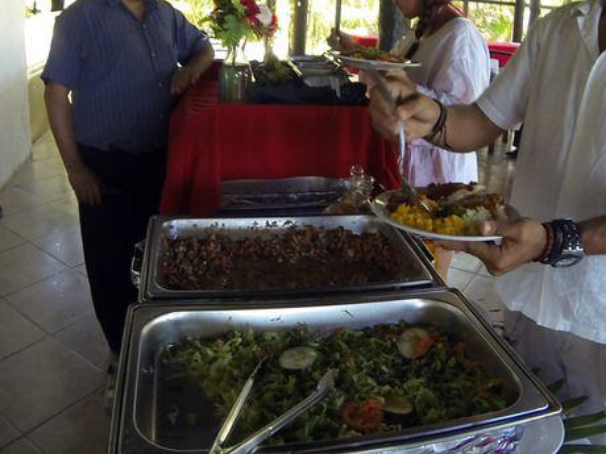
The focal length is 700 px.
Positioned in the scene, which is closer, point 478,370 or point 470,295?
point 478,370

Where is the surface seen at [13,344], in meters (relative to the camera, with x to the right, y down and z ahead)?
(-1.14, 0.45, 3.00)

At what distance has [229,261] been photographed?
1.68m

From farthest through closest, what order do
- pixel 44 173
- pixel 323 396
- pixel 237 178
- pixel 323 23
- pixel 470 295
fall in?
pixel 323 23 > pixel 44 173 > pixel 470 295 > pixel 237 178 > pixel 323 396

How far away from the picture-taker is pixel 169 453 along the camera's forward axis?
0.99m

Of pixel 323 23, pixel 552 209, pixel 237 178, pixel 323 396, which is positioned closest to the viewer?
pixel 323 396

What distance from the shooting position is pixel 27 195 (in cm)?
479

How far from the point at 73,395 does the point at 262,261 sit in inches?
51.7

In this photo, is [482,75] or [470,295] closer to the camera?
[482,75]

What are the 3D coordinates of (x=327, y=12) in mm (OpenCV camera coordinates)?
(346, -2996, 9459)

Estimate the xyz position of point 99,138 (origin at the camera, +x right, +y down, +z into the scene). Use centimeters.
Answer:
(-71, -32, 255)

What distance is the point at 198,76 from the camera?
2.53 m

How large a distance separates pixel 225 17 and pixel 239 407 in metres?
1.81

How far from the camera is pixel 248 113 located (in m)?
2.18

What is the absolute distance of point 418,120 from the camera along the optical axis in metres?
1.58

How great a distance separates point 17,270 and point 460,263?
2.32 meters

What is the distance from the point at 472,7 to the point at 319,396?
10.1 metres

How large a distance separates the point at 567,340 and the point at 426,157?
1.38m

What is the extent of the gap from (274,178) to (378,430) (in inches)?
50.2

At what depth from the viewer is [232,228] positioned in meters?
1.83

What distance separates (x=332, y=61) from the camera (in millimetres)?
2688

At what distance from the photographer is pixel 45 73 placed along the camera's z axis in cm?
241

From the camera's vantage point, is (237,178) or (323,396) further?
(237,178)
